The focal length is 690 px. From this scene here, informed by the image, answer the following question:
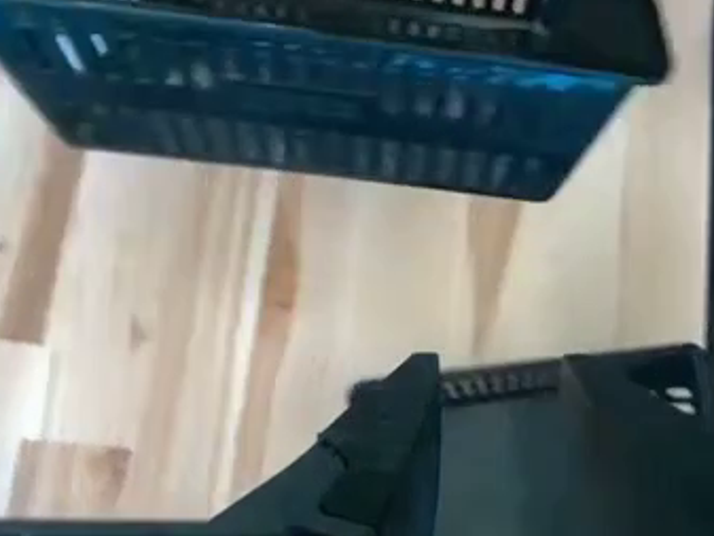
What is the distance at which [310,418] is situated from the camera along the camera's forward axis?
318 mm

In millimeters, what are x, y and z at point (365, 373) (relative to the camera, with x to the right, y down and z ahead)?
(5, 49, 323)

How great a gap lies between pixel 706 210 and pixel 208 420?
27.4 cm

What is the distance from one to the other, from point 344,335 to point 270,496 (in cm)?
26.1

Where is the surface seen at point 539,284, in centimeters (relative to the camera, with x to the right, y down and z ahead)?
(9.2, 0.9, 33.6)

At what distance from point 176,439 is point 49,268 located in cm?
9.4

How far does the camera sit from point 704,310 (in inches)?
13.40

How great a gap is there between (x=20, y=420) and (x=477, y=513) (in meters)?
0.203

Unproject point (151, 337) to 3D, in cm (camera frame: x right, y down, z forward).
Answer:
(-8.9, 3.1, 31.8)

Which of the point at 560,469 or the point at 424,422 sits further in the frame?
the point at 560,469

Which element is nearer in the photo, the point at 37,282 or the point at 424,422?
the point at 424,422

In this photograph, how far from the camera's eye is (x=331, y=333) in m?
0.325

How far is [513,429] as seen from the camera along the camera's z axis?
0.322 m

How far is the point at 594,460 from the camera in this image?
0.277ft

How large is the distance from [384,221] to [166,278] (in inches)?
4.06

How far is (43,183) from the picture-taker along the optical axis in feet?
1.067

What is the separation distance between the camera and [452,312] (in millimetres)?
331

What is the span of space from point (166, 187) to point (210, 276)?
0.152 ft

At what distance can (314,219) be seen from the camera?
1.092 ft

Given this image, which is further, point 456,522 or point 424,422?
point 456,522

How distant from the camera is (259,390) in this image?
31.8 centimetres
